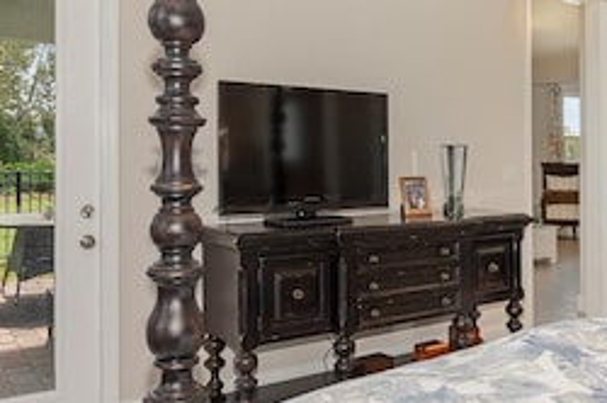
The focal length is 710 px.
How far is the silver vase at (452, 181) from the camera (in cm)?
372.9
